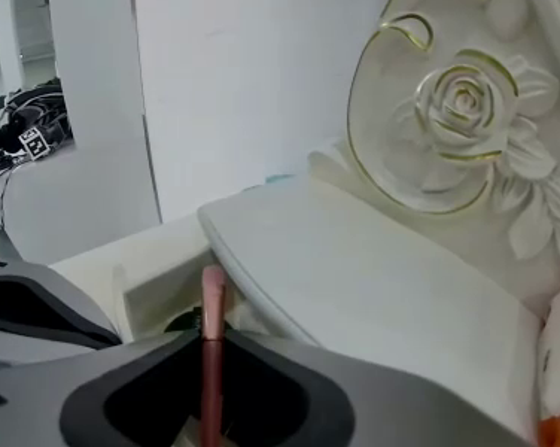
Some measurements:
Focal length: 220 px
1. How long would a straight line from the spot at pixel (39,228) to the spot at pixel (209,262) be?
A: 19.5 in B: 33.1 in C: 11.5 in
B
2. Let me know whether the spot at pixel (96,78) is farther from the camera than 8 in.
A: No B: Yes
B
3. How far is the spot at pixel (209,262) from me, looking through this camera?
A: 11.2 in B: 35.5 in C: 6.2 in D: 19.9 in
C
